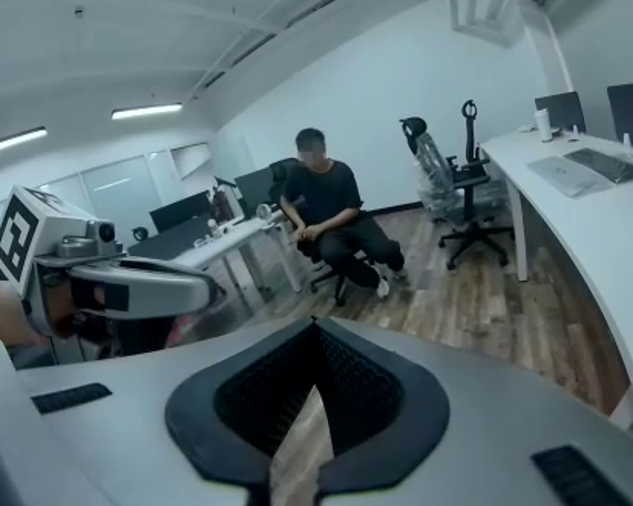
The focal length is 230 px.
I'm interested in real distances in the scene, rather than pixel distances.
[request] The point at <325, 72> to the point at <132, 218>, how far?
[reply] 3830 millimeters
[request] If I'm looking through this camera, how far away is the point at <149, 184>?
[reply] 3445 millimeters
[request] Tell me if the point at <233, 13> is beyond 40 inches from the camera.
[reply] yes
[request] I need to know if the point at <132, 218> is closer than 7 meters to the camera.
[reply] yes
